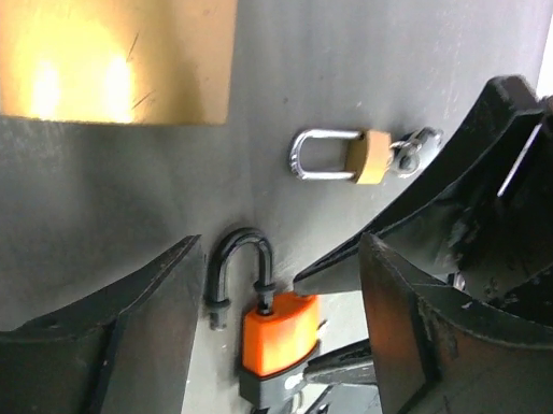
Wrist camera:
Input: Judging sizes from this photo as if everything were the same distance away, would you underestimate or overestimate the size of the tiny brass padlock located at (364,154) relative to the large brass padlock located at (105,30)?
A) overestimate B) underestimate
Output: B) underestimate
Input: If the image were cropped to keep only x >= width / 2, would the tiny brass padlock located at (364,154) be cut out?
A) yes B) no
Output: B) no
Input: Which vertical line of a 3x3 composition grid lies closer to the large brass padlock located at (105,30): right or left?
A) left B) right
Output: A) left
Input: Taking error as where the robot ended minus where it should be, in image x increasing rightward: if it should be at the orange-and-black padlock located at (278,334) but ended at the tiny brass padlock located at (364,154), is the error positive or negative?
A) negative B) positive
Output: B) positive
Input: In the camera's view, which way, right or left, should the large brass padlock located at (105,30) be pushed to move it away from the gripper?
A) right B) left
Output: B) left
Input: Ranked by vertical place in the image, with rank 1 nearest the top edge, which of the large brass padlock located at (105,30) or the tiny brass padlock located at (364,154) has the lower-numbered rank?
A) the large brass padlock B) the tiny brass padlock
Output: A) the large brass padlock
